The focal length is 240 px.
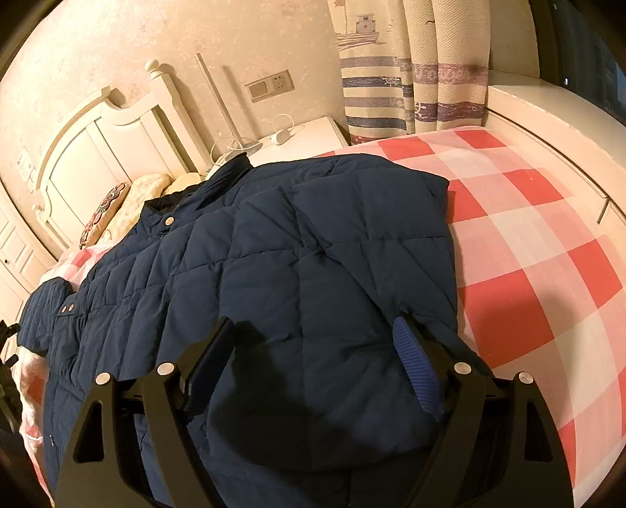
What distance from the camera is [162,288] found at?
164mm

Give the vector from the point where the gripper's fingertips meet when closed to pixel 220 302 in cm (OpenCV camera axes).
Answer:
(-5.9, -0.9, 1.0)

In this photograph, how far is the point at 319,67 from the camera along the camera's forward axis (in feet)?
2.324

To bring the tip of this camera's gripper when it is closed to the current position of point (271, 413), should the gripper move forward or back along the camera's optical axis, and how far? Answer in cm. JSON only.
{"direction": "back", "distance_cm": 3.8}

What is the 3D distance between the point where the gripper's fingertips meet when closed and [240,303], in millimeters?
46

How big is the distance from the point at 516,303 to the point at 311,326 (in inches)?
5.06

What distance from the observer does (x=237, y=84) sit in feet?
2.384

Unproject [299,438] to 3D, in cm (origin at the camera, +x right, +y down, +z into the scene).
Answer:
(-0.6, 7.7, 8.1)

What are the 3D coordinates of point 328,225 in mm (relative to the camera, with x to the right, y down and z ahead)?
(9, -20, 148)

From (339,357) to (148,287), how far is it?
0.551 ft

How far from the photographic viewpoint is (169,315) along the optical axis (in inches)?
5.64

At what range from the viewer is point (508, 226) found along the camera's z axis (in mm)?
144

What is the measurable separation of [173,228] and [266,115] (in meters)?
0.807

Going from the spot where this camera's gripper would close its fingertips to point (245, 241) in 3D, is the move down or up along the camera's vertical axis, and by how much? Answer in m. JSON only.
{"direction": "up", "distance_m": 0.048}

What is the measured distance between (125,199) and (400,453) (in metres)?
1.146

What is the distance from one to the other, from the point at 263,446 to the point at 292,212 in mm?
142

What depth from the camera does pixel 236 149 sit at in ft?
2.766

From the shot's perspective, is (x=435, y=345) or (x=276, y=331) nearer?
(x=435, y=345)

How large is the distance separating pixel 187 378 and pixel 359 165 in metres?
0.198

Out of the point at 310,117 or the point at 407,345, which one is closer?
the point at 407,345

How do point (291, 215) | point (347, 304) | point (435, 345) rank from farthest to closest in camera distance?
point (291, 215) → point (347, 304) → point (435, 345)

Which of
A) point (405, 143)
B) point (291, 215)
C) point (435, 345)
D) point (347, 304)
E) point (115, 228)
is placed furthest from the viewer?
point (115, 228)

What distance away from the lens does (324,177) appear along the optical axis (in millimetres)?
187

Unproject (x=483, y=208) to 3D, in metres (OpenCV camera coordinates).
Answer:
(0.142, -0.041, 0.163)

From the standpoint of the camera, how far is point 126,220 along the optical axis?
69.5 centimetres

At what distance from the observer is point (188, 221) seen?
23.4cm

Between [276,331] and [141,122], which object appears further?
[141,122]
